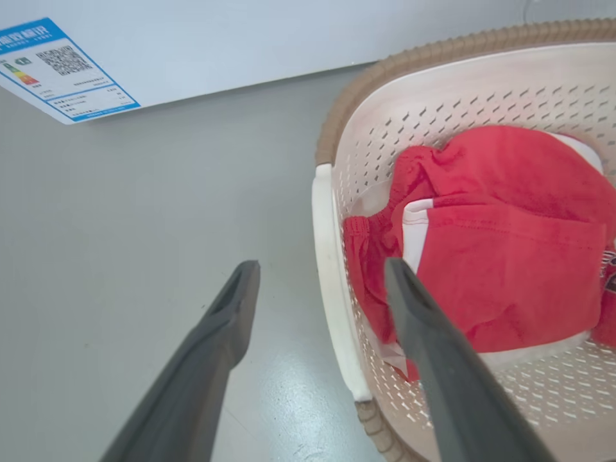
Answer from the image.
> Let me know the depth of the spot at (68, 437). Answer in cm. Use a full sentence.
The camera sees the spot at (68, 437) at a depth of 32 centimetres.
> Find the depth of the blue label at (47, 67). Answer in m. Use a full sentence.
The z-distance from the camera to the blue label at (47, 67) is 0.27 metres.
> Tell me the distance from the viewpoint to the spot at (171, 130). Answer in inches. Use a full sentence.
From the lens, the spot at (171, 130) is about 14 inches away.
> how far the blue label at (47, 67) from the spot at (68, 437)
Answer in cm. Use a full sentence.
Measured point to point, the blue label at (47, 67) and the spot at (68, 437) are 35 centimetres apart.
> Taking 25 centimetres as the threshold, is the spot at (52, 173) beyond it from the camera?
yes
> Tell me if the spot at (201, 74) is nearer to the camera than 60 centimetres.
yes
